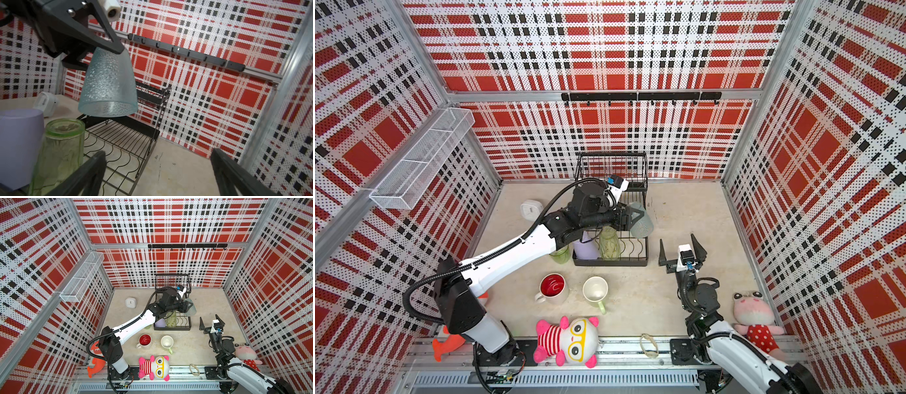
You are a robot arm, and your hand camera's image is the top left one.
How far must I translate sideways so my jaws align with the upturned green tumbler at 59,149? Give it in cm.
16.9 cm left
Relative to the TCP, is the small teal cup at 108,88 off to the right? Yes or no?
no
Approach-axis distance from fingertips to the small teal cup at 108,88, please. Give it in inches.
approximately 2.3 in
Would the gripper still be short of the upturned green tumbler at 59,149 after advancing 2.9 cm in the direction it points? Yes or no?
yes
